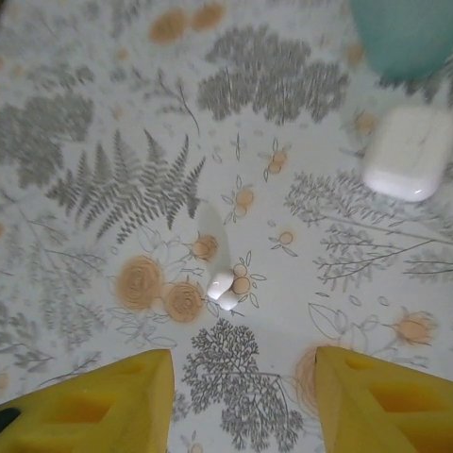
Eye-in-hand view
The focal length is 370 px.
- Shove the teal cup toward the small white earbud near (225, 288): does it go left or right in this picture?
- left
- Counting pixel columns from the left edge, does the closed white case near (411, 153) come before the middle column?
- no
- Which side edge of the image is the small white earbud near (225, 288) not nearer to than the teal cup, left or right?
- right
